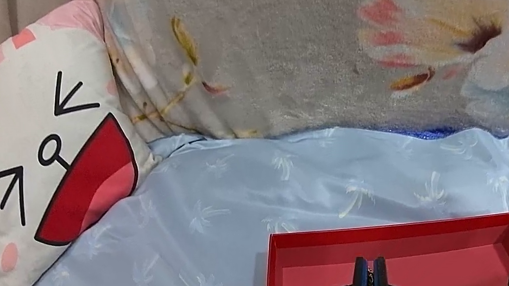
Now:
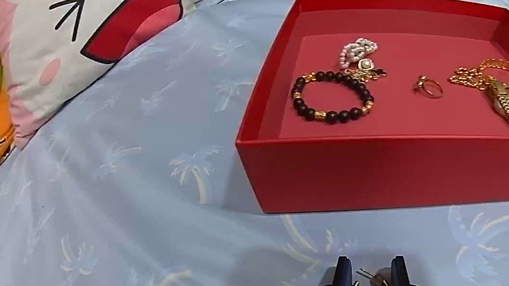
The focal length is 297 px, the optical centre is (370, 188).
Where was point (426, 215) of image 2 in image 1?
out of view
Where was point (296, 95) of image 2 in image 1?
out of view
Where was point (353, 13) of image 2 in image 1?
[340, 248]
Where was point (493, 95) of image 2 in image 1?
out of view
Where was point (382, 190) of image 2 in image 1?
out of view
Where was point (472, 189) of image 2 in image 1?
out of view
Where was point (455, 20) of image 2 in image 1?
[459, 237]
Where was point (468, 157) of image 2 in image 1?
out of view
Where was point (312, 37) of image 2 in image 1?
[294, 274]
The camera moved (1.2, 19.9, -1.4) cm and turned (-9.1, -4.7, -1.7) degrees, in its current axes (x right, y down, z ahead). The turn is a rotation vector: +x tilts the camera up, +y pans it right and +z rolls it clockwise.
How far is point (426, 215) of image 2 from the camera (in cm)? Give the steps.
In image 1: out of view, so can't triangulate
Estimated depth ≈ 15.1 cm
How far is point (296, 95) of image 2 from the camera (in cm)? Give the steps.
In image 1: out of view, so can't triangulate
Estimated depth ≈ 20.5 cm
